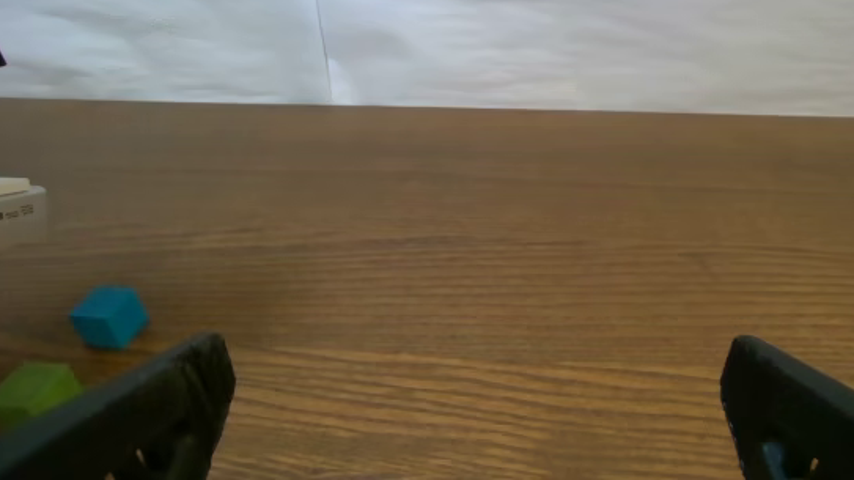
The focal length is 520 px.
Facing the same way as the lens, would the small blue plastic cube near [107, 315] be off to your left or right?
=> left
Is the gripper's right side, from the camera's view, the side facing the green cube near [41, 384]?
=> no
